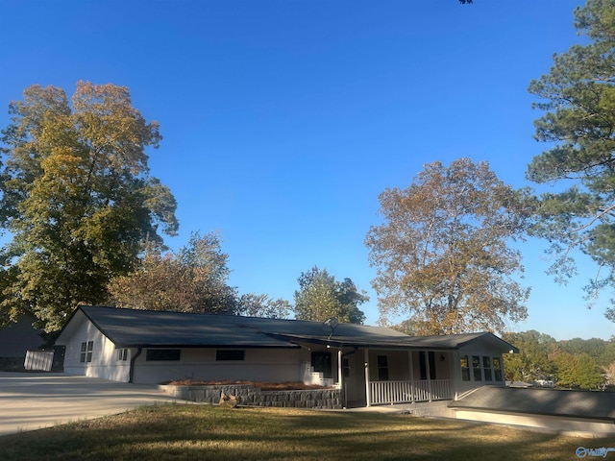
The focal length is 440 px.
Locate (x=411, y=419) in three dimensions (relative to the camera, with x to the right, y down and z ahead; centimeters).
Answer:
(289, 524, 1234)

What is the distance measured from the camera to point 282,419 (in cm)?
977

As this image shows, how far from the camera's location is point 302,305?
53.0 m

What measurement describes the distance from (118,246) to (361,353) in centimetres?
1794

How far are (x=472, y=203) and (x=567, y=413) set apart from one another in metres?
19.4

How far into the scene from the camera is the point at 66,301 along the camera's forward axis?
2902cm

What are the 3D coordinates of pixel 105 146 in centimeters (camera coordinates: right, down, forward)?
(-1412, -587, 3103)

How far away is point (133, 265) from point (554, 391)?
83.9 ft

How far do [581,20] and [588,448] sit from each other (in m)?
21.8

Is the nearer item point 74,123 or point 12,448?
point 12,448

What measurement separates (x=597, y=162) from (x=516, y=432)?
53.0ft

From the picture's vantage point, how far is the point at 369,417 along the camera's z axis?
476 inches

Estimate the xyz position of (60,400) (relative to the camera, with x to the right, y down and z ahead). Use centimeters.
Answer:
(-610, 421, 1097)

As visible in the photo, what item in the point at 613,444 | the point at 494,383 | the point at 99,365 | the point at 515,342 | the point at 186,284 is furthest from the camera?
the point at 515,342

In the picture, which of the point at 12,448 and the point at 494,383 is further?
the point at 494,383

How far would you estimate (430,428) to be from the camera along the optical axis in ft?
33.6

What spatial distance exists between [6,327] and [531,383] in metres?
44.2

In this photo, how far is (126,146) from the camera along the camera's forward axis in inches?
1256

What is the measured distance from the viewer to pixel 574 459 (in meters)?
7.25

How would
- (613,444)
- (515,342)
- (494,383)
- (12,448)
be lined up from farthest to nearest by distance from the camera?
1. (515,342)
2. (494,383)
3. (613,444)
4. (12,448)

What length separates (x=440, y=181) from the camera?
3272cm

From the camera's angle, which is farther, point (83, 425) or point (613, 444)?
point (613, 444)

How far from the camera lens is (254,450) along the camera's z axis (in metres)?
6.53
